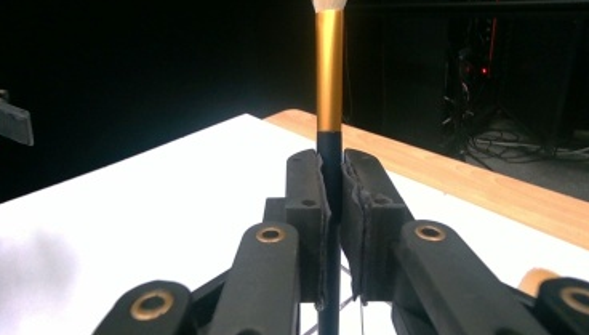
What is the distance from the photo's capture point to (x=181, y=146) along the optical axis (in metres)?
0.55

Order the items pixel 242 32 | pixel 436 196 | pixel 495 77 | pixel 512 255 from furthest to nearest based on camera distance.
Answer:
pixel 495 77 → pixel 242 32 → pixel 436 196 → pixel 512 255

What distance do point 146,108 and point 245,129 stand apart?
56.9 cm

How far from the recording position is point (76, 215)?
416 millimetres

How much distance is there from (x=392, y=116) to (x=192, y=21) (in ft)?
3.55

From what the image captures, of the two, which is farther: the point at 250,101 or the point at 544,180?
the point at 544,180

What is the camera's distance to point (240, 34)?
3.714 ft

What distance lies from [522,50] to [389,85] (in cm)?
61.7

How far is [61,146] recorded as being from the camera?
923 mm

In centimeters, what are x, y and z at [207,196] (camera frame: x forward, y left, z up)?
(41.6, 10.3, -3.4)

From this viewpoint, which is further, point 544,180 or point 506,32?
point 506,32

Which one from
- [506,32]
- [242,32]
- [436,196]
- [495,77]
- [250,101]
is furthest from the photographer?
[495,77]

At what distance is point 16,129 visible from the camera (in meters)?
0.26

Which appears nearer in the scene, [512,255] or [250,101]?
[512,255]

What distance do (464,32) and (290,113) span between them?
146.8cm

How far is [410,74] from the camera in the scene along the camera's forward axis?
62.46 inches

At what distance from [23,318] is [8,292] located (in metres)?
0.05

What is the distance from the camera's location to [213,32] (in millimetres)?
1077

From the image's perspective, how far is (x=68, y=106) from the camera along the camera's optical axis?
90.9 cm

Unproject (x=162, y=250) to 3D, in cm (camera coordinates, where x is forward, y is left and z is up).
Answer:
(34.1, 12.8, -8.0)

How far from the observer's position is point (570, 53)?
1277mm

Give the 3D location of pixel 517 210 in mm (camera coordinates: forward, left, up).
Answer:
(346, -225, -44)

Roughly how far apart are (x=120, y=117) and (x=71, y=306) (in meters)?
0.80
